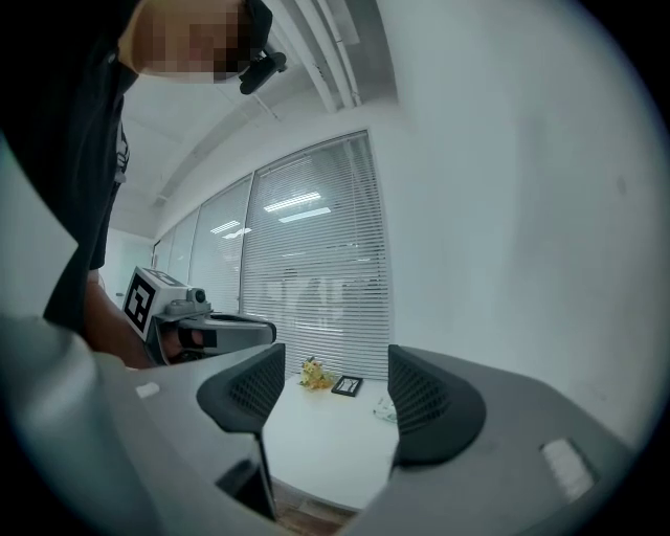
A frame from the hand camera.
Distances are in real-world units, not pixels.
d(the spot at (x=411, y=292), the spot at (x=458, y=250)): 32.7 cm
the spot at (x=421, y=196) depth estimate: 80.0 cm
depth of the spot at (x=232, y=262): 127.3 cm
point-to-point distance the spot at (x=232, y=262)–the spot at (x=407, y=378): 154.3 cm
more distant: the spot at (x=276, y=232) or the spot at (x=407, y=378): the spot at (x=276, y=232)
